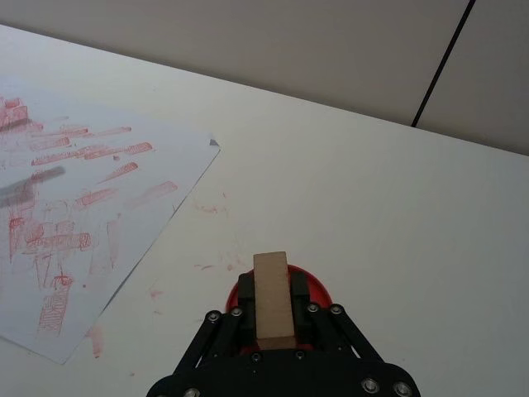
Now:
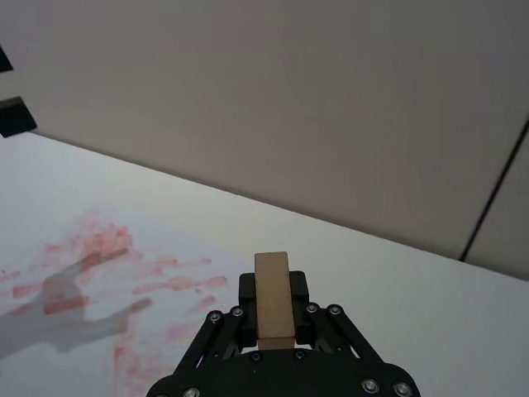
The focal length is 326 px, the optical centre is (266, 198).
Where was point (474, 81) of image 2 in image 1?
out of view
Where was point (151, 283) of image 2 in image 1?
[56, 153]
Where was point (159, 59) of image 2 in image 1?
out of view
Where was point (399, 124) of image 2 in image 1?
out of view
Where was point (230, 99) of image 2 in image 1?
out of view
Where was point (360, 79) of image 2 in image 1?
out of view
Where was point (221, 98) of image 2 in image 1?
out of view
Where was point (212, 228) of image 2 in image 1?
[132, 98]
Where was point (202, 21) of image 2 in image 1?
out of view
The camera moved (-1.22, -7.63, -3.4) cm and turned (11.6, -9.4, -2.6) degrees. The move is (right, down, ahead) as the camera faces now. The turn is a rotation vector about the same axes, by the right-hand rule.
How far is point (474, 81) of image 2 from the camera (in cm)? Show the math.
Match in image 1: out of view, so can't triangulate
Estimated depth ≈ 29.9 cm
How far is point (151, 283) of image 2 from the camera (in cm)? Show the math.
Match in image 1: (56, 153)
Lens distortion: small
Corrected for the turn = (56, 153) rotated by (-11.6, 9.4, 2.6) degrees = (127, 213)
Parallax in y = 213 - 283 = -70 px
Pixels from centre = 213 - 198 = 15 px
Depth = (focal length * move down - pixels from centre * move ahead) / parallax = (326 * (-7.63) - 15 * (-3.4)) / (-70) = (-2487.38 - (-51)) / (-70) = -2436.38 / (-70) = 34.8 cm
